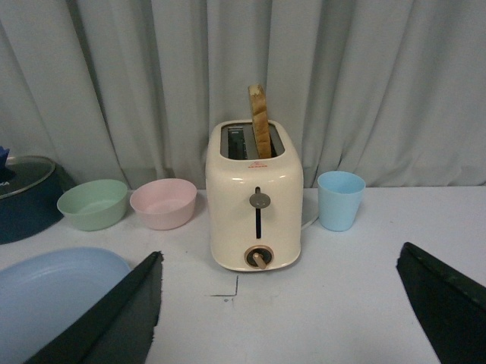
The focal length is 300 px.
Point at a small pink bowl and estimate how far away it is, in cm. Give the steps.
Position in the image: (164, 202)
Endpoints: (130, 203), (194, 203)
Size in pixels = 194 − 130 = 64 px
Real size ≈ 11.1 cm
Distance from the camera = focal length × real size ÷ size in pixels = 300 × 11.1 ÷ 64 = 52.0 cm
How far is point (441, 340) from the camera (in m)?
0.081
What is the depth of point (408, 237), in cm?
48.3
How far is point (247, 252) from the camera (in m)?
0.386
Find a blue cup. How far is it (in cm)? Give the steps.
Position in the image: (339, 210)
Endpoints: (341, 171), (341, 230)
Size in pixels = 230 − 171 = 59 px
Real size ≈ 9.8 cm
Distance from the camera = focal length × real size ÷ size in pixels = 300 × 9.8 ÷ 59 = 49.8 cm
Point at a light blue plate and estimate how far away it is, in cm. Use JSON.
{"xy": [48, 290], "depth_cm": 39.8}
